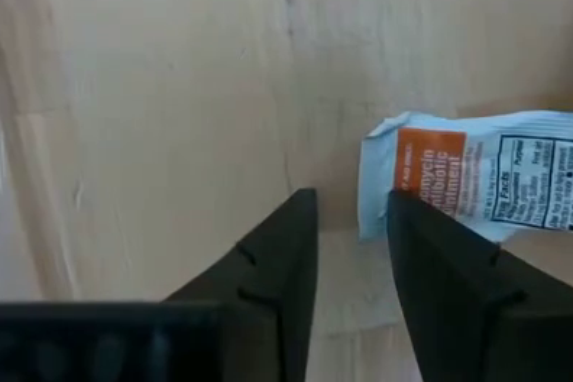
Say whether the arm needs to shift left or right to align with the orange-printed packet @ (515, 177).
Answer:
right
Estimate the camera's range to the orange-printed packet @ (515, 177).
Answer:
10.3 centimeters
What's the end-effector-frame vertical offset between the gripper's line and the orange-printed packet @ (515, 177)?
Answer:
up: 1.0 centimeters
